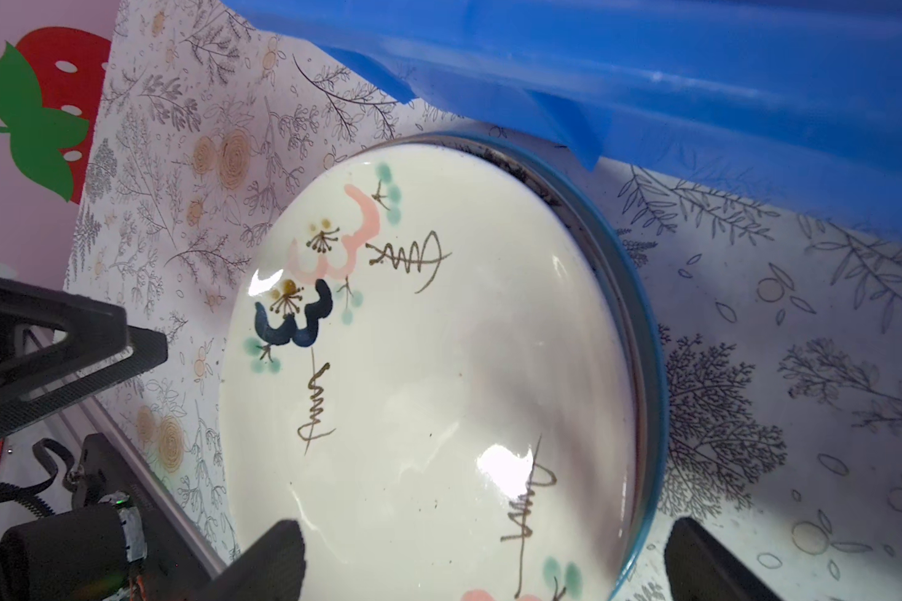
- How far off is the blue plastic bin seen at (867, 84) from the hand's fingertips? (Unit: metres) Answer in a sentence.
- The blue plastic bin is located 0.100 m from the end effector's fingertips.
